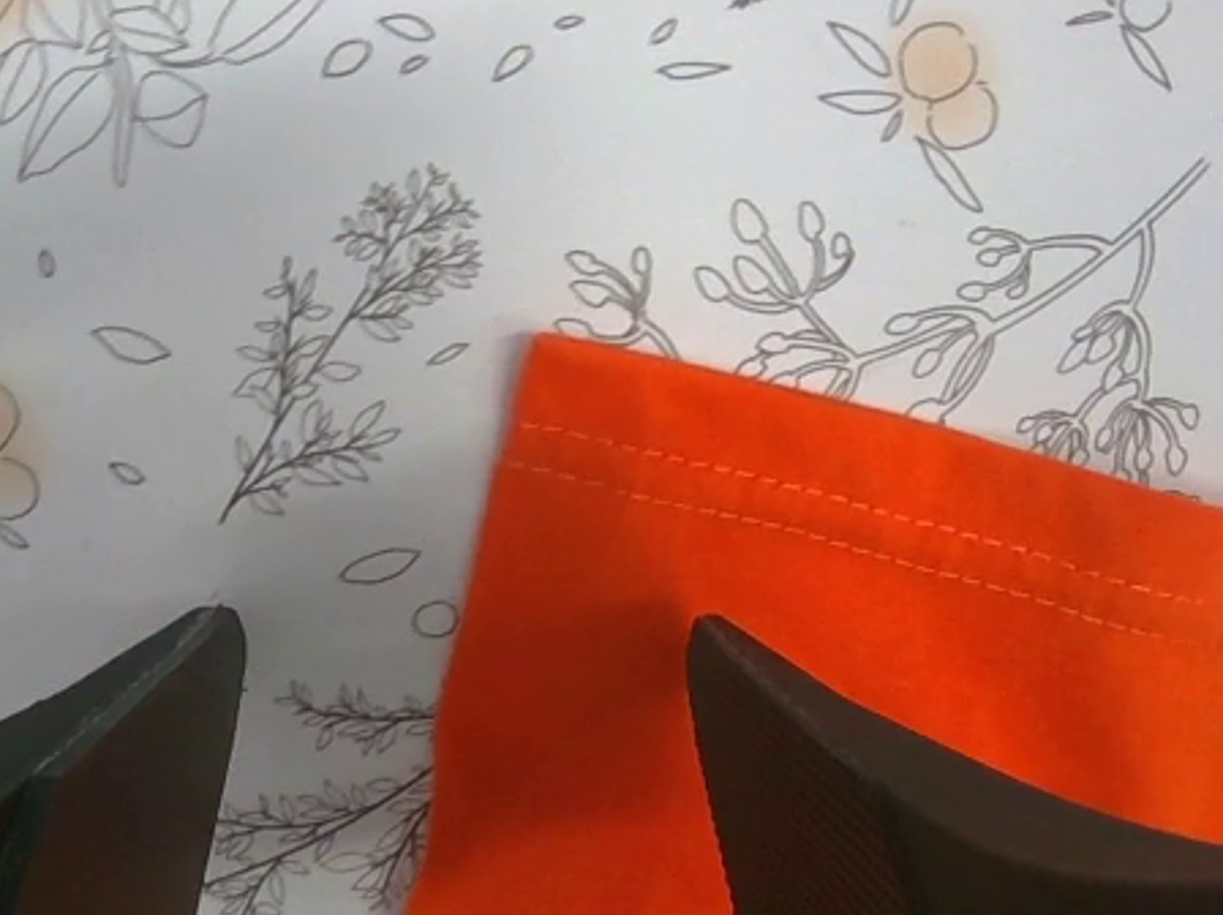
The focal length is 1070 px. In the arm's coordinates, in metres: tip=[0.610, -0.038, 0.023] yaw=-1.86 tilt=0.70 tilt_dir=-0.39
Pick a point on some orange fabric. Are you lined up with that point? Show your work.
Orange fabric: pixel (1131, 646)
Going straight down, the gripper lands at: (453, 624)
Gap right in the image ≈ 0.102 m
Gap up in the image ≈ -0.005 m
Image right, in the arm's axes = (cos(yaw), sin(yaw)) = (cos(-1.86), sin(-1.86)) = (-0.285, -0.958)
Image up, in the arm's axes = (-sin(yaw), cos(yaw)) = (0.958, -0.285)
Move = gap right × image right + gap up × image up = 0.102 × (-0.285, -0.958) + (-0.005) × (0.958, -0.285) = (-0.034, -0.096) m
New position = tip + move = (0.610, -0.038) + (-0.034, -0.096) = (0.576, -0.134) m
Distance to move = √((-0.034)² + (-0.096)²) = 0.102 m
Lined up (within 0.02 m)? 0.102 ≥ 0.02, so no
